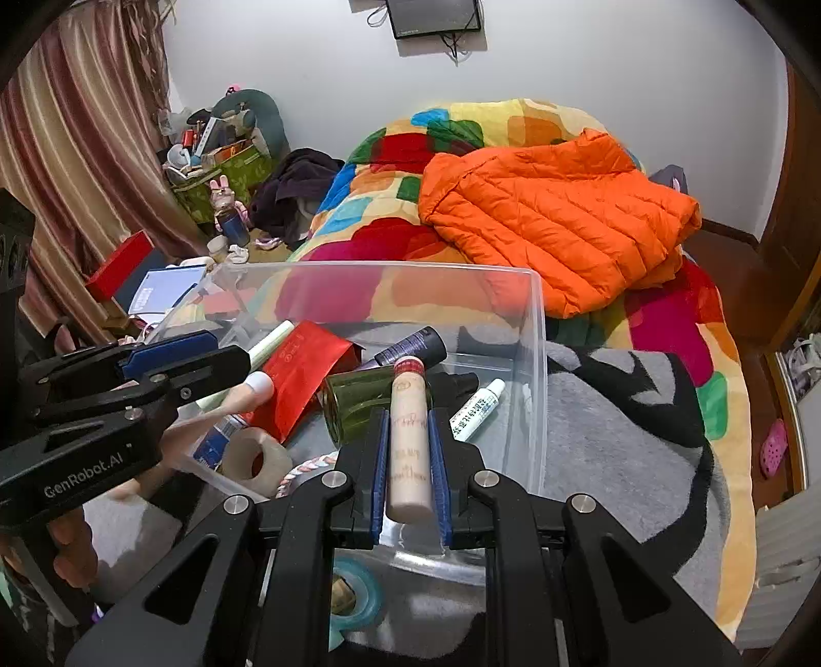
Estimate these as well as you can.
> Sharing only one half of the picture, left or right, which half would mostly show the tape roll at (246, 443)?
left
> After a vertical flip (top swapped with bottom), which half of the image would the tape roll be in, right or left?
left
